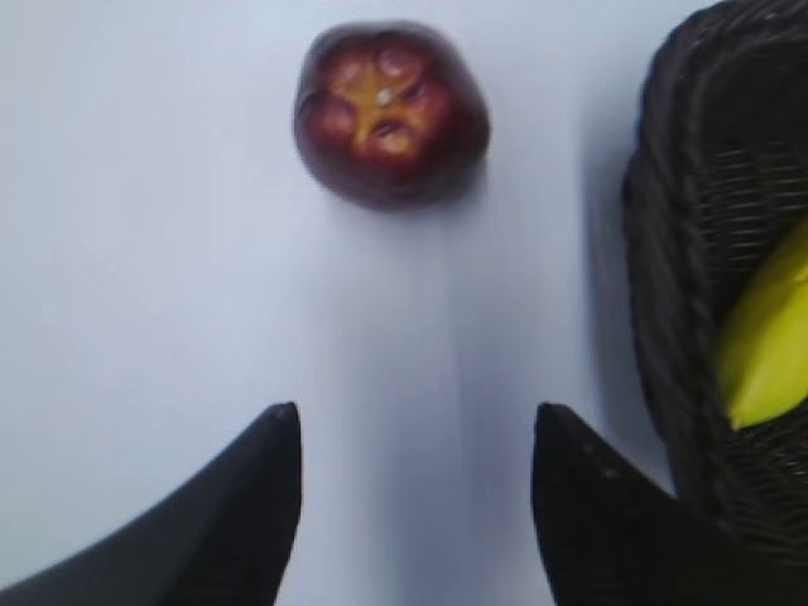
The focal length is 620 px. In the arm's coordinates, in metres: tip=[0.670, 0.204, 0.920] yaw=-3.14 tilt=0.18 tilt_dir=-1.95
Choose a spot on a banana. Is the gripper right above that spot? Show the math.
Banana: at (764, 335)
Spot straight below the gripper: (391, 293)
Gap right in the picture ≈ 0.144 m
Gap up in the picture ≈ -0.009 m
Picture right, in the arm's axes = (cos(yaw), sin(yaw)) = (cos(-3.14), sin(-3.14)) = (-1.000, -0.002)
Picture up, in the arm's axes = (-sin(yaw), cos(yaw)) = (0.002, -1.000)
Move = gap right × picture right + gap up × picture up = 0.144 × (-1.000, -0.002) + (-0.009) × (0.002, -1.000) = (-0.144, 0.009) m
Goal = tip + move = (0.670, 0.204) + (-0.144, 0.009) = (0.526, 0.213) m
Distance to move = √((-0.144)² + 0.009²) = 0.144 m
Lined up (within 0.02 m)? 0.144 ≥ 0.02, so no
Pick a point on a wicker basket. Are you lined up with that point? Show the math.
Wicker basket: at (716, 179)
Spot straight below the gripper: (391, 293)
Gap right in the picture ≈ 0.133 m
Gap up in the picture ≈ 0.050 m
Picture right, in the arm's axes = (cos(yaw), sin(yaw)) = (cos(-3.14), sin(-3.14)) = (-1.000, -0.002)
Picture up, in the arm's axes = (-sin(yaw), cos(yaw)) = (0.002, -1.000)
Move = gap right × picture right + gap up × picture up = 0.133 × (-1.000, -0.002) + 0.050 × (0.002, -1.000) = (-0.133, -0.050) m
Goal = tip + move = (0.670, 0.204) + (-0.133, -0.050) = (0.537, 0.154) m
Distance to move = √((-0.133)² + (-0.050)²) = 0.142 m
Lined up (within 0.02 m)? 0.142 ≥ 0.02, so no
